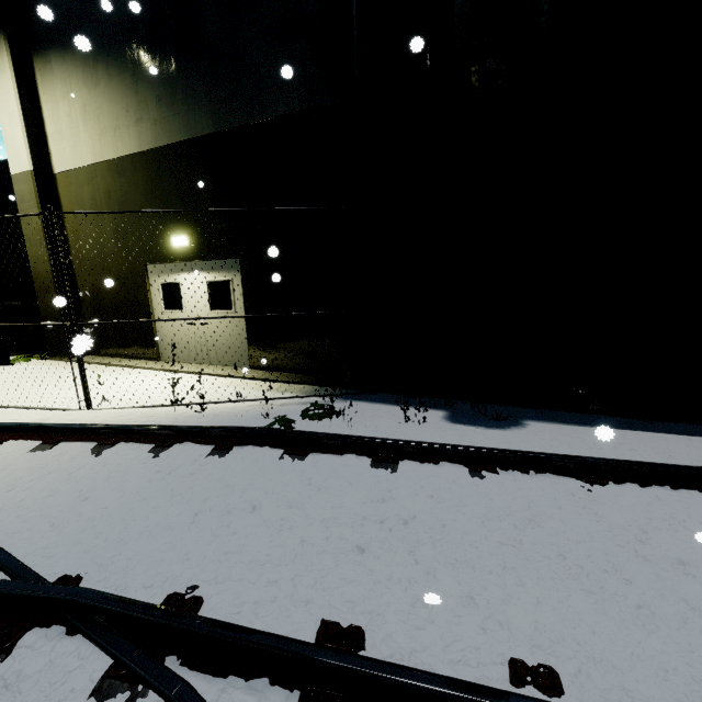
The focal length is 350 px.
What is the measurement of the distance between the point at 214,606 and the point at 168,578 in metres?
0.40

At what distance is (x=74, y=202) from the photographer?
934cm

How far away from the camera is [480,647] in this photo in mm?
1680

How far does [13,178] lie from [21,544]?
37.1ft

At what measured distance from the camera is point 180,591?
203cm

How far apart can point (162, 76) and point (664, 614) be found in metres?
10.7

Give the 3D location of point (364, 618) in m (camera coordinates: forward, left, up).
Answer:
(1.85, -0.07, -1.41)

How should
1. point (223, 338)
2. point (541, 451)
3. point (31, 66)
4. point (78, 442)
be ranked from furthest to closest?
point (31, 66) > point (223, 338) > point (78, 442) > point (541, 451)

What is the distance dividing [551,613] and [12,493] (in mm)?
4314

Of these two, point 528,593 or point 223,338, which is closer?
point 528,593

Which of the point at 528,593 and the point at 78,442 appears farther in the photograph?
the point at 78,442

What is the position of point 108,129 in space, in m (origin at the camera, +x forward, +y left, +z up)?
(8.35, 5.78, 5.26)

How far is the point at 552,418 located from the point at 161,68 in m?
10.0

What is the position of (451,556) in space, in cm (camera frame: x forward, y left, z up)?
(227, -65, -133)

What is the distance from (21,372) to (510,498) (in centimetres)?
1148

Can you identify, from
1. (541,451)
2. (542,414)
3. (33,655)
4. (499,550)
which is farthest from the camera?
(542,414)

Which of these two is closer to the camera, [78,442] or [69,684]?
[69,684]

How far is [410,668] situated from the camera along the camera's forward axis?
1.45 meters

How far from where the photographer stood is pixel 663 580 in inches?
80.6

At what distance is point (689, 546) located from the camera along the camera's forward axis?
231 centimetres

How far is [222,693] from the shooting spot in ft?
4.99

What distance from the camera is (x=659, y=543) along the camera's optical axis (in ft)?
7.69

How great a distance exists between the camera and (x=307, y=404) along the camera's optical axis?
5.87 m
